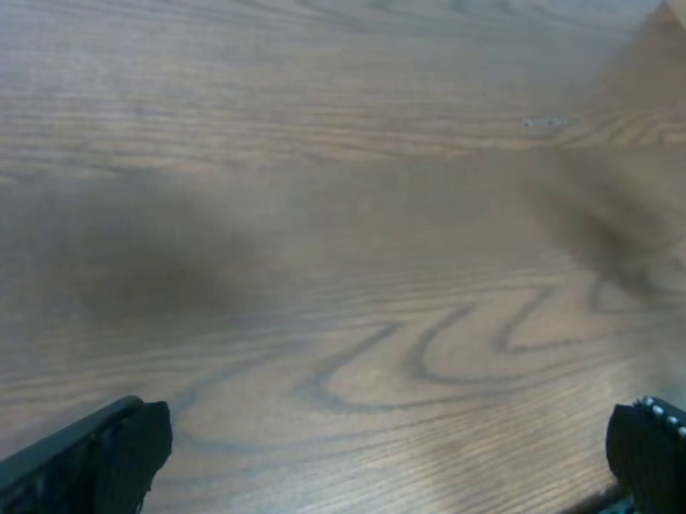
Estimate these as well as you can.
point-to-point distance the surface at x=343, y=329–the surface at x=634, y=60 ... 28 in.
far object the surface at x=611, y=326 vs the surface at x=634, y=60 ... The surface at x=634, y=60.
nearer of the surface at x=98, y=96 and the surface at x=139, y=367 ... The surface at x=139, y=367.
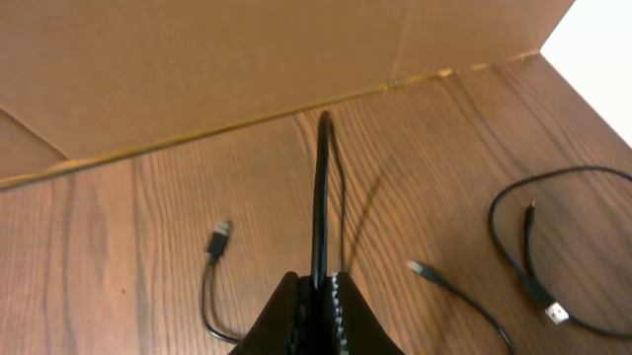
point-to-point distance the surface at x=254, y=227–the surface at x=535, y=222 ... 11 in.
